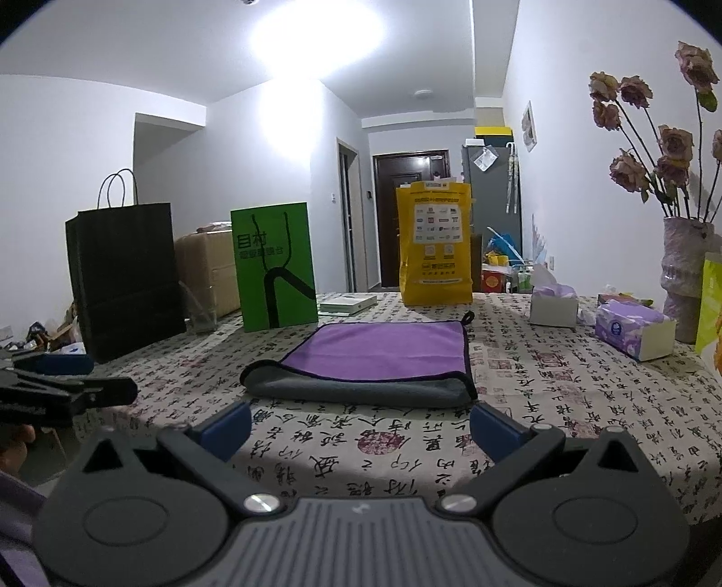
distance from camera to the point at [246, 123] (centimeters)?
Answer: 298.6
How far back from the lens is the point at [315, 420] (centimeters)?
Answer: 35.4
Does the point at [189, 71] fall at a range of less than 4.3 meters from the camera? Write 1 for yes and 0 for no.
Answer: 1
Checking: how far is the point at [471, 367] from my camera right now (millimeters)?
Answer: 451
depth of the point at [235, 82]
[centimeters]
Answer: 271.6
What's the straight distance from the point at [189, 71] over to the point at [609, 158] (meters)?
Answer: 3.432
